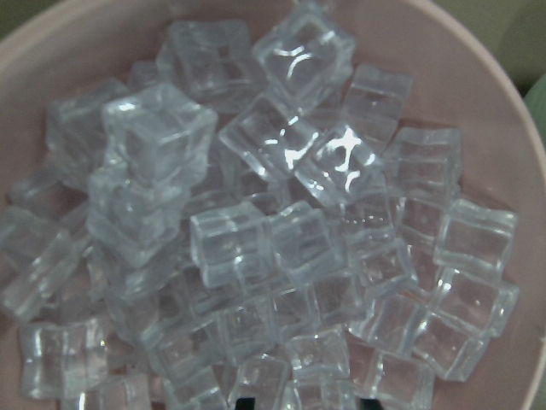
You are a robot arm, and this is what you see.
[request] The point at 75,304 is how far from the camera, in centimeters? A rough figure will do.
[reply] 14 centimeters
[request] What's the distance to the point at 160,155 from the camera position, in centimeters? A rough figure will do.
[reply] 10 centimeters
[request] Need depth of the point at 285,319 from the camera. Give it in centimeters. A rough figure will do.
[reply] 16 centimeters
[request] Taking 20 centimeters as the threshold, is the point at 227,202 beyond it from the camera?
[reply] Nope
